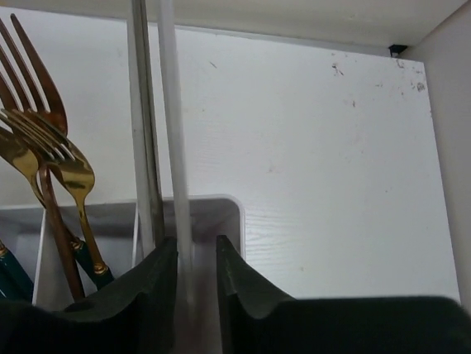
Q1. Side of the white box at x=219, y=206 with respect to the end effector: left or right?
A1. Right.

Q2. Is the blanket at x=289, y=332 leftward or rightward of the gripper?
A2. I don't see the blanket anywhere in the frame.

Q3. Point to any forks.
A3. x=50, y=141

